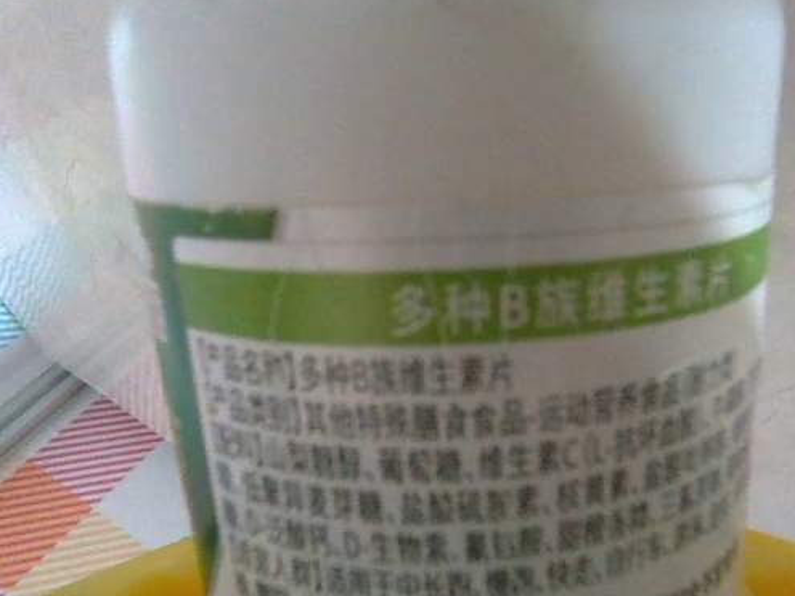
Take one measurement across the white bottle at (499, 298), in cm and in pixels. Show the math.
Real span ≈ 4.9 cm
Edge pixels: (162, 300), (761, 298)
Span in pixels = √((761 - 162)² + (300 - 298)²) = 599 px
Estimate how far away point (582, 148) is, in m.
0.043
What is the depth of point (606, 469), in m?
0.046
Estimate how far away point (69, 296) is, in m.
0.401
